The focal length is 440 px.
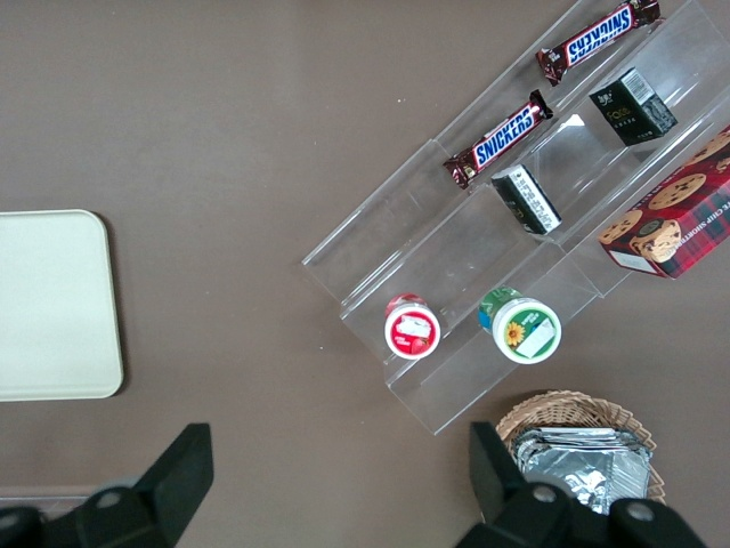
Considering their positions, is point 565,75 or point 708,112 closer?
point 708,112

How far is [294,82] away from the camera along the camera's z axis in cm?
57.0

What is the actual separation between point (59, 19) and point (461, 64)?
20.61 inches

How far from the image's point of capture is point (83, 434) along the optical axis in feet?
2.10

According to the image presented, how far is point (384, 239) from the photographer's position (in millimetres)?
594

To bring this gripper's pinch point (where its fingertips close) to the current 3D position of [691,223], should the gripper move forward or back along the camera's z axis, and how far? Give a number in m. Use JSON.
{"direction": "forward", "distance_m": 0.200}

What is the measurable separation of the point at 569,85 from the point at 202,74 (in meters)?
0.47

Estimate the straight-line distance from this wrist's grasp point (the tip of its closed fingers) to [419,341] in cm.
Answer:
28.7

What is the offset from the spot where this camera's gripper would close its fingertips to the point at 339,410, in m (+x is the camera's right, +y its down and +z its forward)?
(-0.035, 0.140, 0.472)

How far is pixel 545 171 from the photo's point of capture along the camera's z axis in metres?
0.56

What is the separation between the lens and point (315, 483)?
642mm

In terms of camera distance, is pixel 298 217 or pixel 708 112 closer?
pixel 708 112

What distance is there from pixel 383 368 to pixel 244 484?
0.959ft

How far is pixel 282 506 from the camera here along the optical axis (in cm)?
64.8

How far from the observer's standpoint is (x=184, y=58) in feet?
1.86

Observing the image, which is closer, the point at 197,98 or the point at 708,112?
the point at 708,112

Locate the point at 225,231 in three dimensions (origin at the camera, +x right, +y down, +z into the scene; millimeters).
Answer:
(-197, -59, 597)

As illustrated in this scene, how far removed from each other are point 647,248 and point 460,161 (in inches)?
9.61

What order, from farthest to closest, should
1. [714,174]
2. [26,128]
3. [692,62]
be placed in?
[26,128] → [692,62] → [714,174]

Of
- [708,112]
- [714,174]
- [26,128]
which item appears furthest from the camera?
[26,128]

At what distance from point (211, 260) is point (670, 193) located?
535mm

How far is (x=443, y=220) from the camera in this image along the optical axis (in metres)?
0.59

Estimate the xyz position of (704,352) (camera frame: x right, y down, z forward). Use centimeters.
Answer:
(46.4, 10.8, 60.4)

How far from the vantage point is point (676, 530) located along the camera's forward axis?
83mm

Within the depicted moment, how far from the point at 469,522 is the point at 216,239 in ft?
1.80

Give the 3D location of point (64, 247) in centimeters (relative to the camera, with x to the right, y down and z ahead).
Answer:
(-42.3, -3.8, 60.2)

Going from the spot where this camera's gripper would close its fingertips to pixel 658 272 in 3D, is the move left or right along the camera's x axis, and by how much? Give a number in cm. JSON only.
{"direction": "right", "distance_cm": 25.7}
